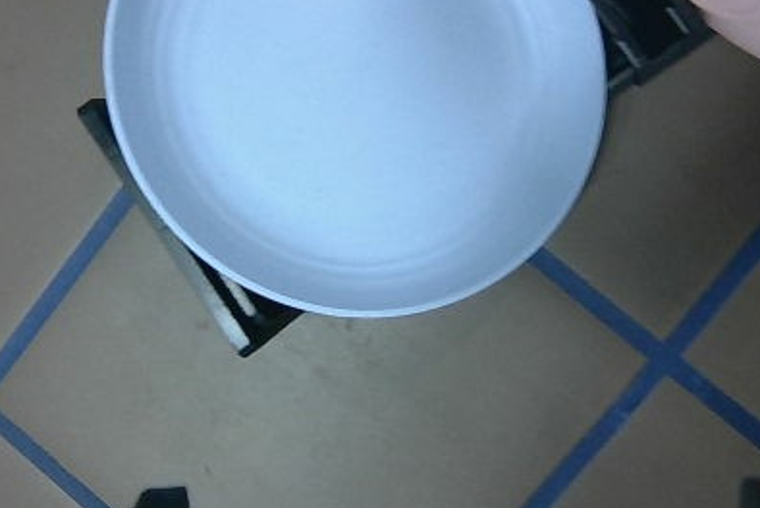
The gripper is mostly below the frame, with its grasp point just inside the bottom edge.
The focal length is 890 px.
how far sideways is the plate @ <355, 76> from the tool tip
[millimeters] For the plate @ <355, 76>: 28 mm left.
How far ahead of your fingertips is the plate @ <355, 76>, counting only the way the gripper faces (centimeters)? About 23.1 cm, forward only.
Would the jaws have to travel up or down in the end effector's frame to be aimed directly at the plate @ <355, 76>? It's up.
